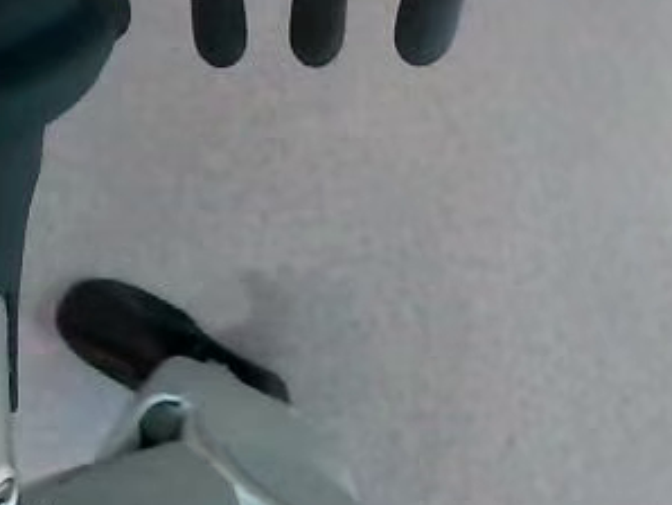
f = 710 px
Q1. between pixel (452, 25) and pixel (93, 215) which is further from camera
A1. pixel (93, 215)

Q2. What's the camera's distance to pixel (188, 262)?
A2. approximately 23.2 in

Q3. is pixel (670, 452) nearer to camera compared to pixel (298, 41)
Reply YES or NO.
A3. NO

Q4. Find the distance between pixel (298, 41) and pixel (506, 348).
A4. approximately 18.4 in

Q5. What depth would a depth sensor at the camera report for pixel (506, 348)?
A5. approximately 24.1 in

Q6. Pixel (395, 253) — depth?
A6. approximately 24.0 in

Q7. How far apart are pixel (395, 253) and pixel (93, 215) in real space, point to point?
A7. approximately 10.2 in

